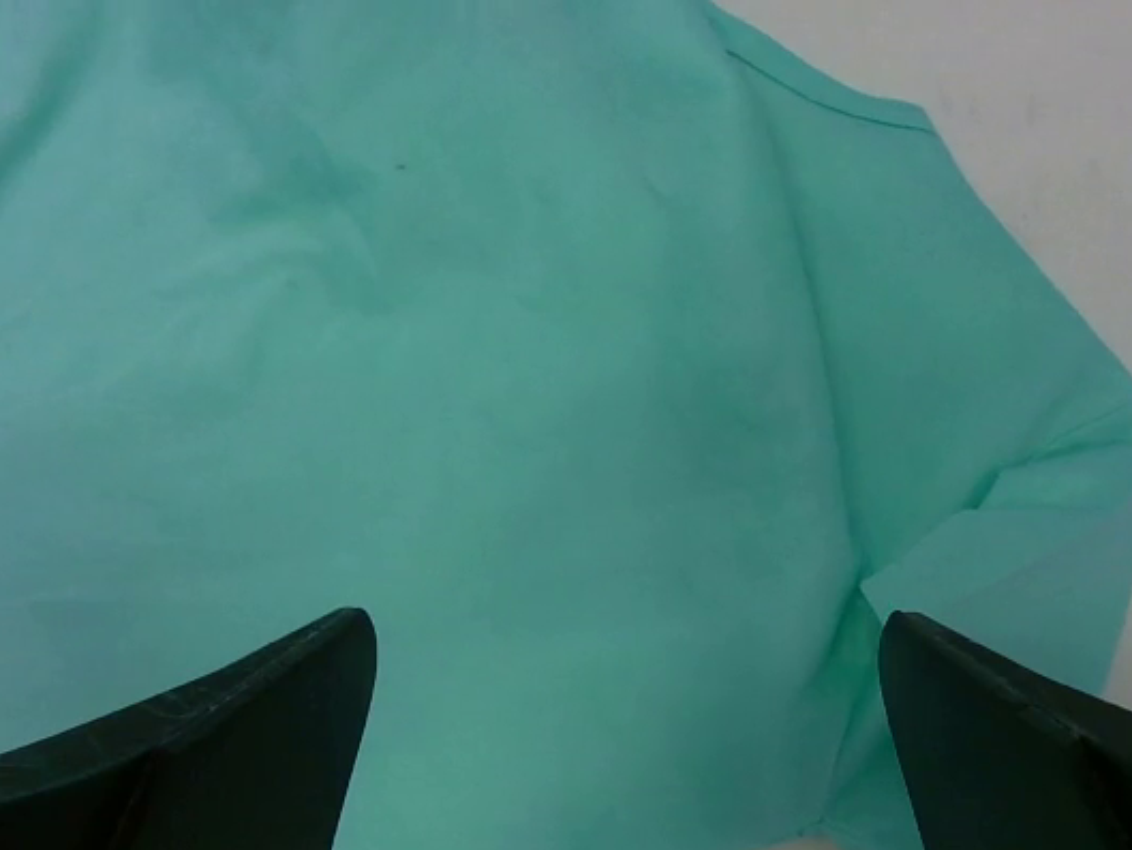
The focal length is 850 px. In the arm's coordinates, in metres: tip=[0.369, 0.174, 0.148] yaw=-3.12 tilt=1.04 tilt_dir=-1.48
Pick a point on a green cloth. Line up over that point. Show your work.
Green cloth: at (591, 343)
Spot straight below the gripper: (660, 636)
Offset right in the picture ~ -0.026 m
Offset up in the picture ~ 0.107 m
Picture right, in the arm's axes = (cos(yaw), sin(yaw)) = (cos(-3.12), sin(-3.12)) = (-1.000, -0.022)
Picture up, in the arm's axes = (-sin(yaw), cos(yaw)) = (0.022, -1.000)
Move = offset right * picture right + offset up * picture up = -0.026 * (-1.000, -0.022) + 0.107 * (0.022, -1.000) = (0.028, -0.106) m
New position = tip + move = (0.369, 0.174) + (0.028, -0.106) = (0.397, 0.068) m
Length of the move = sqrt(0.028**2 + (-0.106)**2) = 0.110 m
Already lined up (within 0.02 m)? 0.110 >= 0.02, so no
